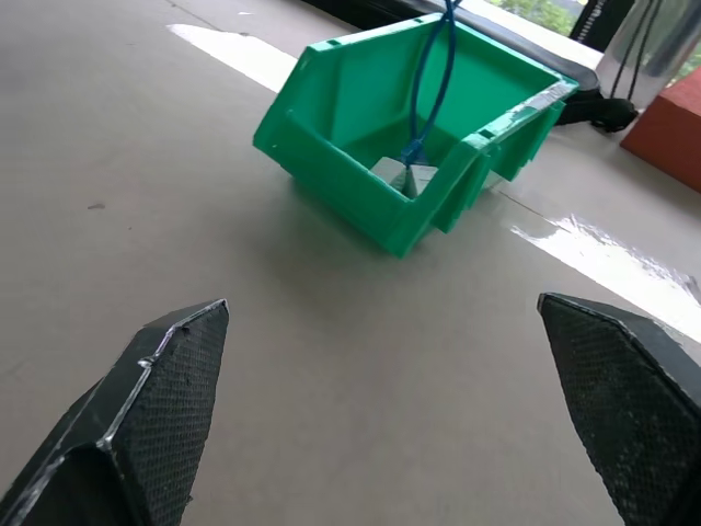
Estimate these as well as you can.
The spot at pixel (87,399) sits 6.2 cm from the camera.
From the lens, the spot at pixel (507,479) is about 18.5 cm away.
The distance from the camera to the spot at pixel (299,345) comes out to 21.3 cm.
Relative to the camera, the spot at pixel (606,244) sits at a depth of 31.4 cm.
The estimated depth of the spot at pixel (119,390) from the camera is 6.2 cm.
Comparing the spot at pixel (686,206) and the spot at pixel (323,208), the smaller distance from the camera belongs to the spot at pixel (323,208).
